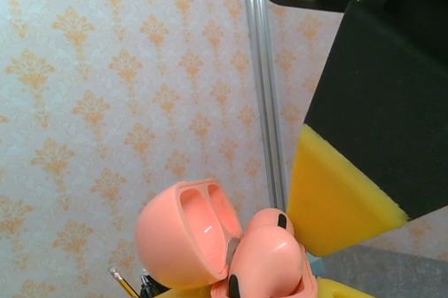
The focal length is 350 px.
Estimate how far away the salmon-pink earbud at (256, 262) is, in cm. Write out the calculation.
Actual size: about 1.4 cm
Endpoints: (231, 262), (302, 262)
Size in pixels = 302 - 231 = 71 px
Distance = focal length * actual size / size in pixels = 350 * 1.4 / 71 = 6.9 cm
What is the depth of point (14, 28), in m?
0.456
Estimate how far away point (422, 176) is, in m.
0.078
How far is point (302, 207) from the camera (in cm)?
10.2
